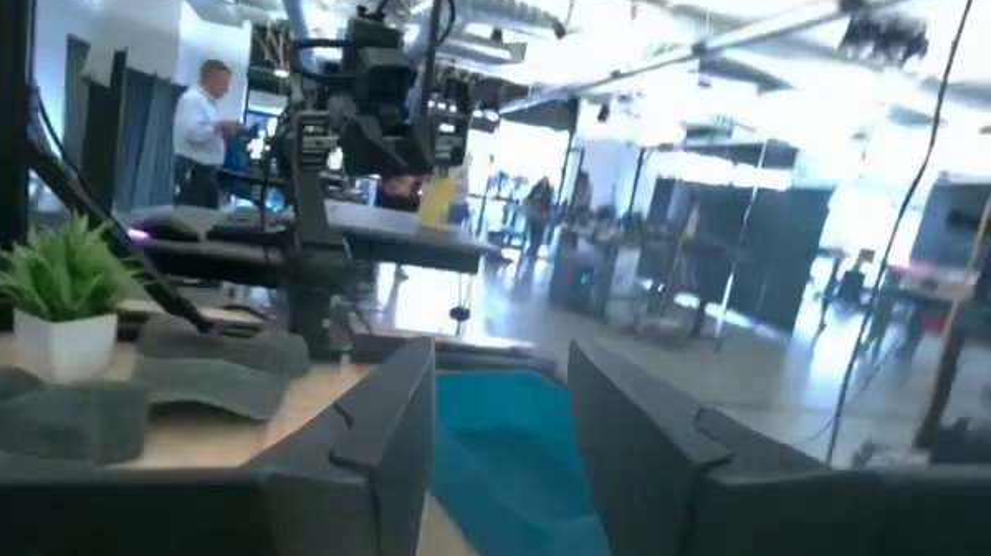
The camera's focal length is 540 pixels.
Prompt: If you kept only the pixel columns with index above width / 2, would the grey hat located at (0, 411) still be visible? Answer in JSON.
Response: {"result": "no"}

Prompt: Is the grey hat less or more of a hazard to an arm working on the right side of the view than to one on the left? Answer in JSON.
Response: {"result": "less"}

